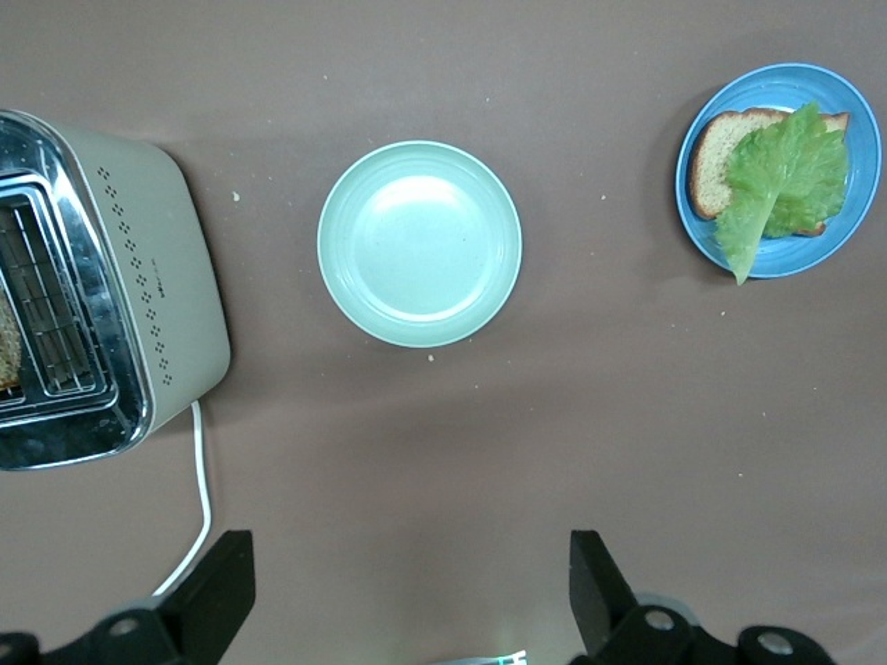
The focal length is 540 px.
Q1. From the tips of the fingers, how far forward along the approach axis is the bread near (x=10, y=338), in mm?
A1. Looks like 220 mm.

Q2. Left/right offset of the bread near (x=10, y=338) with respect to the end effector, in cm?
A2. Close to 30.3 cm to the left.

